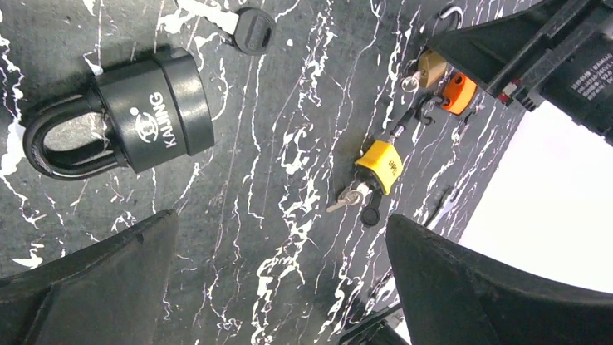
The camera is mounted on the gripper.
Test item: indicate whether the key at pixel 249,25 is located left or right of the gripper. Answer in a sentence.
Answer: The side of the gripper that the key at pixel 249,25 is on is the left.
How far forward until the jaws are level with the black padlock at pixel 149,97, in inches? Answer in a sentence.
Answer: Looking down the gripper's axis, the fingertips are behind the black padlock at pixel 149,97 by 2.3 inches.
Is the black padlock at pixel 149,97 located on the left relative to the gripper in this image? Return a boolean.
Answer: True
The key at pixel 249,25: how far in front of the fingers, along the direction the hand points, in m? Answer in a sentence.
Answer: Looking down the gripper's axis, the fingertips are behind the key at pixel 249,25 by 0.122 metres.
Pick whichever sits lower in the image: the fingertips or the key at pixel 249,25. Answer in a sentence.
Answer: In the image, the fingertips appear lower than the key at pixel 249,25.
